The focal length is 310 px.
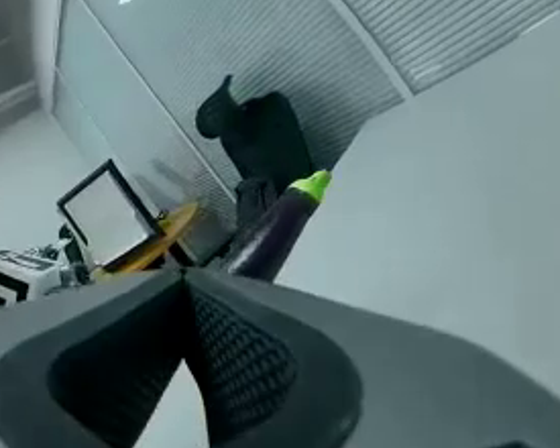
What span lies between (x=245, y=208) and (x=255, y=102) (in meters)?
0.409

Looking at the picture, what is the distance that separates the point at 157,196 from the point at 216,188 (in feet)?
2.925

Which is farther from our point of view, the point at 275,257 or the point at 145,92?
the point at 145,92

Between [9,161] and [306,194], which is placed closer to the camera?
[306,194]

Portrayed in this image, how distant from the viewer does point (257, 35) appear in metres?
0.975

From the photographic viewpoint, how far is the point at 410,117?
0.772m

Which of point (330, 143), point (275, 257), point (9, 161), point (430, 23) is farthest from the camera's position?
point (9, 161)

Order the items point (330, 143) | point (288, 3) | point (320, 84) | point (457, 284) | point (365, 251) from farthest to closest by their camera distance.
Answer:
1. point (330, 143)
2. point (320, 84)
3. point (288, 3)
4. point (365, 251)
5. point (457, 284)

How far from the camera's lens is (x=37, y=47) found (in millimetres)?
2015

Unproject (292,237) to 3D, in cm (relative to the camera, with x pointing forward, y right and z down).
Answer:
(24.2, 0.9, 1.0)

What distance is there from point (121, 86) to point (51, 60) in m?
1.185

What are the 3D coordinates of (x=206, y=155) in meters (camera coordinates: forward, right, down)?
(1.673, -0.404, -0.373)

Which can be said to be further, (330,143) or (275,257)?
(330,143)

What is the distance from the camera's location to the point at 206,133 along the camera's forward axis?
122.3 centimetres

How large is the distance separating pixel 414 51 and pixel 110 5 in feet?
5.046

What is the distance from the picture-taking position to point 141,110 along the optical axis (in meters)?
1.751

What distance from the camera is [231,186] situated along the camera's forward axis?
5.721ft

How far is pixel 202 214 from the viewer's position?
7.129ft

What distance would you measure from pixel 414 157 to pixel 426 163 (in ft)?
0.177

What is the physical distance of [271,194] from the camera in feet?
3.656

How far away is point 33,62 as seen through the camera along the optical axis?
2291 mm

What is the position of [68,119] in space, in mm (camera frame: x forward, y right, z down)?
(2720, -2313, -1054)

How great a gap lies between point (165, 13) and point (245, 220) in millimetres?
992
